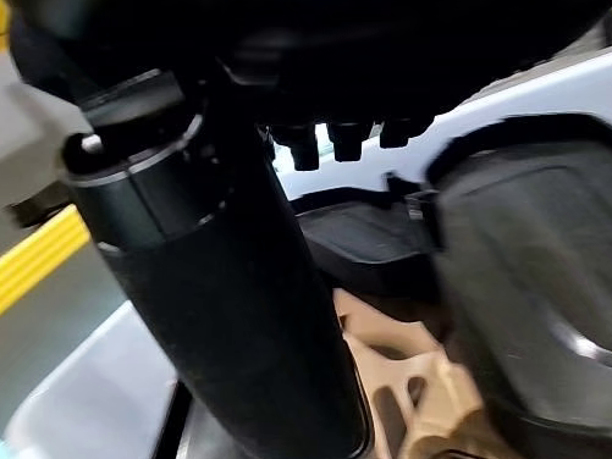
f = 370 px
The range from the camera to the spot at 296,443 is 9.0 centimeters.
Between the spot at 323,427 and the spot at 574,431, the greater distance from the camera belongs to the spot at 574,431.
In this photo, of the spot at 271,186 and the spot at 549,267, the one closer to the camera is the spot at 271,186.
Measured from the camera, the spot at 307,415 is 8.6 centimeters away.
